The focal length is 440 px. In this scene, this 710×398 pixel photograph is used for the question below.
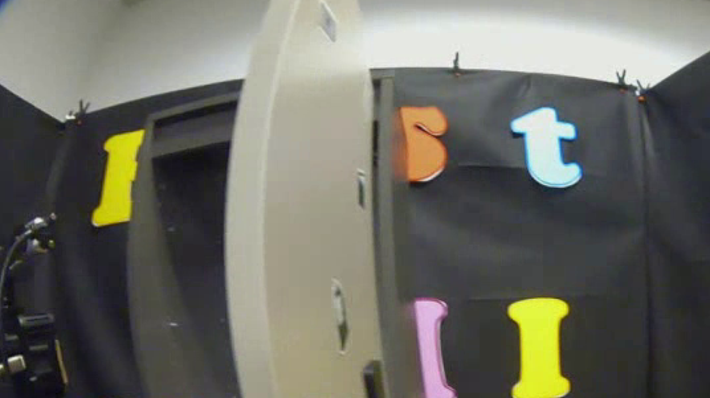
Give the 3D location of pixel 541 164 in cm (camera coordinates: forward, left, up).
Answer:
(96.7, -43.9, 10.5)

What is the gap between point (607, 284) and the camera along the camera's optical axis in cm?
86.4

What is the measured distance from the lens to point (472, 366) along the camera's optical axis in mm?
848

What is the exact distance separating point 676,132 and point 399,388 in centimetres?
93.4

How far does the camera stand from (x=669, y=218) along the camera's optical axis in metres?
0.812

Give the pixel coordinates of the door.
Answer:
[296, 236]

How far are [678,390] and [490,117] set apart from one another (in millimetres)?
894

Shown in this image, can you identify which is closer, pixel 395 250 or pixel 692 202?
pixel 395 250

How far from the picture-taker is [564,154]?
0.978m

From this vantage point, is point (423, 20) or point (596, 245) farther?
point (423, 20)

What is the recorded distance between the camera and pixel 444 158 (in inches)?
38.72

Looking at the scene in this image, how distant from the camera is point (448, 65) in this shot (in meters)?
1.116

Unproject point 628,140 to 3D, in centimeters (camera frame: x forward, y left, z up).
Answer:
(97.8, -70.5, 21.2)

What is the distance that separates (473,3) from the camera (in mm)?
1404

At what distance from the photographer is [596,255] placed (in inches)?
34.95

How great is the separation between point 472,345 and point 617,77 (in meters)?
0.987

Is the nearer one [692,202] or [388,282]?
[388,282]

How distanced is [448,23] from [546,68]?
428 mm
